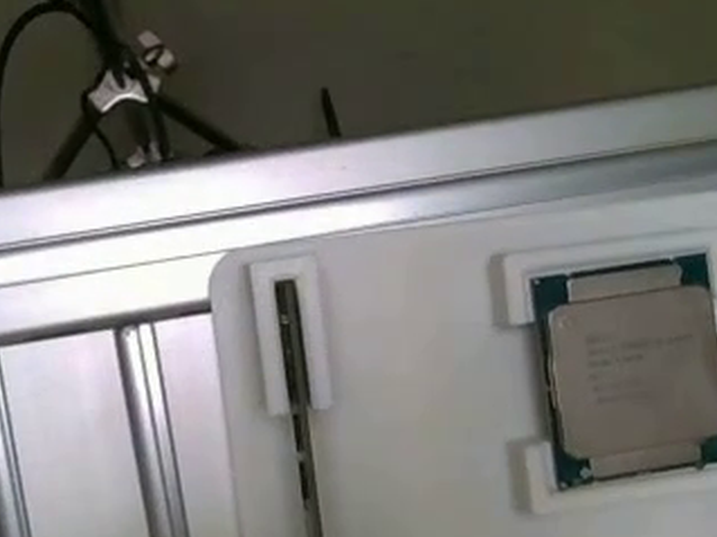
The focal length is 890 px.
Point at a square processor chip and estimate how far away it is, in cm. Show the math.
Location: (625, 331)
Endpoints: (617, 268), (647, 472)
Span in the image = √((647 - 617)² + (472 - 268)²) = 206 px
Actual span ≈ 5.0 cm
Depth = focal length × actual span / span in the image = 890 × 5.0 / 206 = 21.6 cm
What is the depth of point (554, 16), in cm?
109.1
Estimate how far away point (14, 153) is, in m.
1.049
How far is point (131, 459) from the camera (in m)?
0.226
